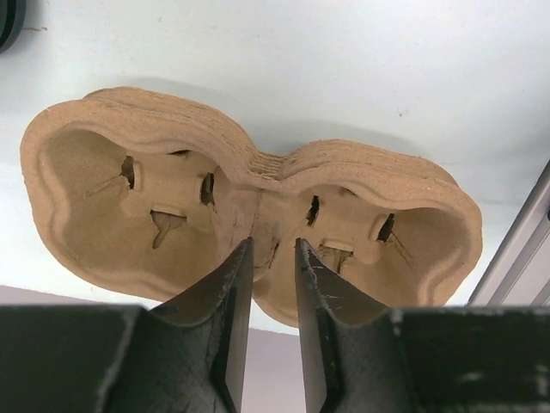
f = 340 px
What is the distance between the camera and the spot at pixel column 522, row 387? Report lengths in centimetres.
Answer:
That's 2.9 centimetres.
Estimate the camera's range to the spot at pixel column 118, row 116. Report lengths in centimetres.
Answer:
I'd say 13.3 centimetres.
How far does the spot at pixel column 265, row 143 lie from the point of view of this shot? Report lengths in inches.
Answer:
About 8.2 inches from the camera.
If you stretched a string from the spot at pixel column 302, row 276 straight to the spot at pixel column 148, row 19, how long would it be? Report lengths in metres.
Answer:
Around 0.159 metres.
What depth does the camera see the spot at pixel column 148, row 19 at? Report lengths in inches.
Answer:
Looks like 7.0 inches.
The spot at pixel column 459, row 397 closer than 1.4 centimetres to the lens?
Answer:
No.
